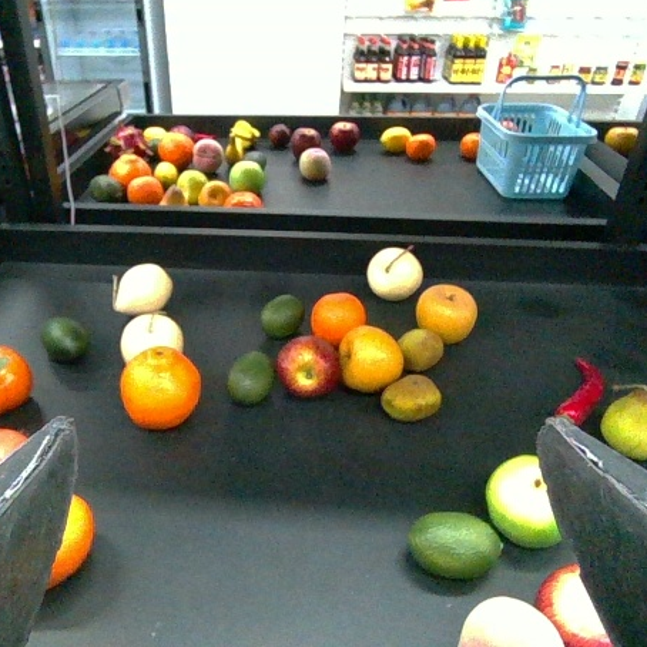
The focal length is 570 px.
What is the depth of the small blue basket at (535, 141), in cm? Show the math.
Real size ~ 28.3 cm
Edges: (480, 137), (596, 137)
Size in the image = 596 - 480 = 116 px
Depth = focal length * real size / size in the image = 570 * 28.3 / 116 = 139.1 cm
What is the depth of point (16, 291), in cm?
100.3
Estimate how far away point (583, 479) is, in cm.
8.8
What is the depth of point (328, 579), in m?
0.539
